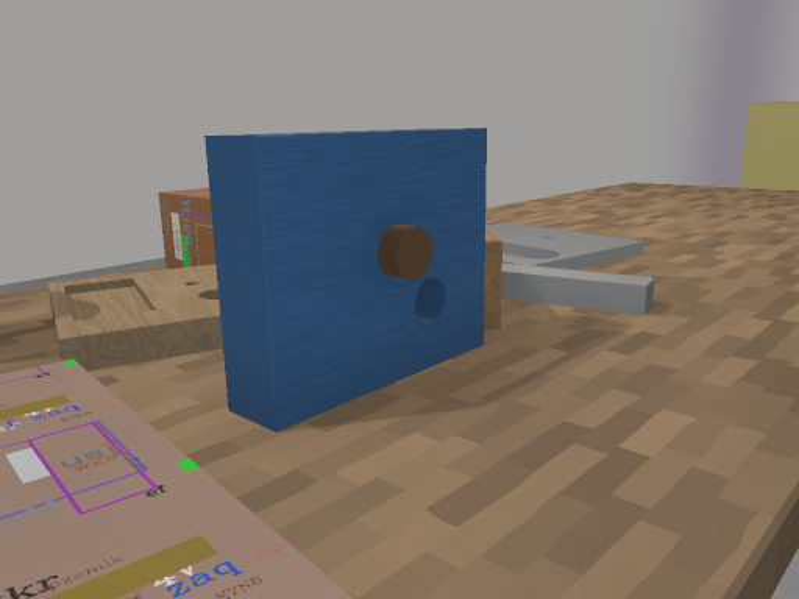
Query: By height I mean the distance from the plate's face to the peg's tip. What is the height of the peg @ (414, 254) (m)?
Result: 0.011 meters
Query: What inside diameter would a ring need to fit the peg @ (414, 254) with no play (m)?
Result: 0.024 meters
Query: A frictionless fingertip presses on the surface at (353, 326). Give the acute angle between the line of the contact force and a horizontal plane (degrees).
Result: 0°
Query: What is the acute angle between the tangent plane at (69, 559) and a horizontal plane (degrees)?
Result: 0°
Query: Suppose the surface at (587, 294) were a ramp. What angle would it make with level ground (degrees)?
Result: 90°
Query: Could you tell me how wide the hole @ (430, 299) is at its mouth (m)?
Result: 0.023 meters
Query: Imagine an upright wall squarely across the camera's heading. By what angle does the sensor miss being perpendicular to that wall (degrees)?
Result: 75°
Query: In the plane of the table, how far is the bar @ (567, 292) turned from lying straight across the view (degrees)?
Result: 31°
